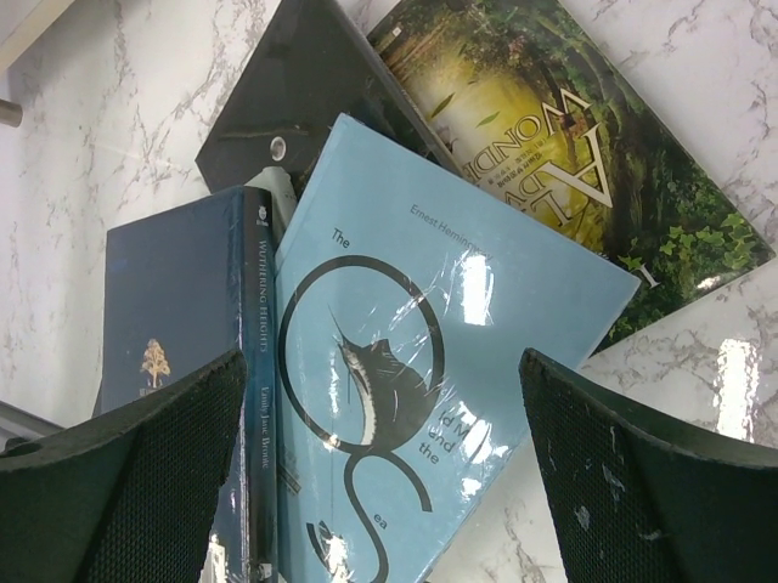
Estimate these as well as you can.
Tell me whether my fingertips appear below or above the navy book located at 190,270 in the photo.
below
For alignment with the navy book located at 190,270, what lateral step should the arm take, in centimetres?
left by 10.2 cm
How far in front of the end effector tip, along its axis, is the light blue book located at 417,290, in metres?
0.051 m
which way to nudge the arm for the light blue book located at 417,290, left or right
right
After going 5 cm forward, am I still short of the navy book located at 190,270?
yes
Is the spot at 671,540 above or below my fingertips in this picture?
below
